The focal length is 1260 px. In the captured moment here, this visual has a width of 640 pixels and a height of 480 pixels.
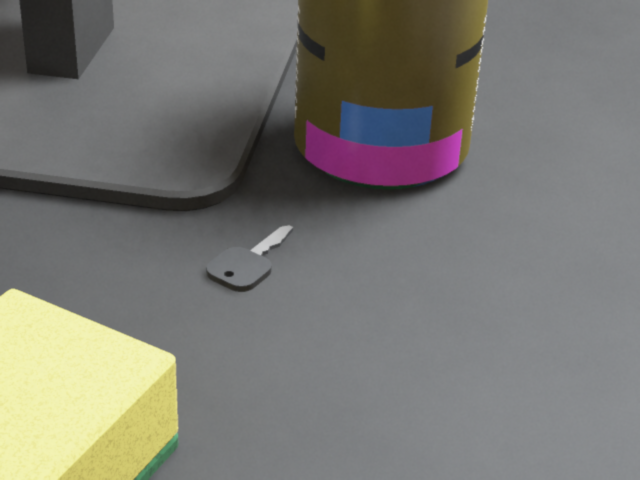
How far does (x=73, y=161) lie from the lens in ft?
1.747

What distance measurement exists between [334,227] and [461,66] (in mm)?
83

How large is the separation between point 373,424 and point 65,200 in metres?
0.178

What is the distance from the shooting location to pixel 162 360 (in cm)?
38.8

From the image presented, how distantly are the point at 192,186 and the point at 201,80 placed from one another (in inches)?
3.54

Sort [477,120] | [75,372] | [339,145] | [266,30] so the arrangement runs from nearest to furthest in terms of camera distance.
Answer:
[75,372], [339,145], [477,120], [266,30]

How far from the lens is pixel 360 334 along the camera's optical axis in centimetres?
46.4

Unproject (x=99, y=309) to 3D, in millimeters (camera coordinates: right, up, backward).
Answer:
(-82, -26, -470)

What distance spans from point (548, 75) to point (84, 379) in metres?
0.336

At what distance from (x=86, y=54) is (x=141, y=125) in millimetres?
61

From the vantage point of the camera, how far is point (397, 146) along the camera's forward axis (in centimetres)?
52.3

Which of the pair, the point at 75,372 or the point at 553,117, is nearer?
the point at 75,372

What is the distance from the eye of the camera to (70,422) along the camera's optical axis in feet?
1.198

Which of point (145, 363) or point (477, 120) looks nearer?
point (145, 363)

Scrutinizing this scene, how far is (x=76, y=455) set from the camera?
1.170 ft

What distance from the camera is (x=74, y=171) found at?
526 mm

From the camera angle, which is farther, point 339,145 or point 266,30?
point 266,30

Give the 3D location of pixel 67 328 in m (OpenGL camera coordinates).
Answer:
(-0.080, -0.028, -0.399)

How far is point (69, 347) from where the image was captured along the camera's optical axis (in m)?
0.392

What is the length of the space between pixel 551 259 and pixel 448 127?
71mm

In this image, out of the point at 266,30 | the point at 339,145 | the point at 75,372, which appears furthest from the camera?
the point at 266,30

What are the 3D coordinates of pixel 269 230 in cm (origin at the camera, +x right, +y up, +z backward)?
(-2.1, 0.4, -51.5)

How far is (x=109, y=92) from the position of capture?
581mm
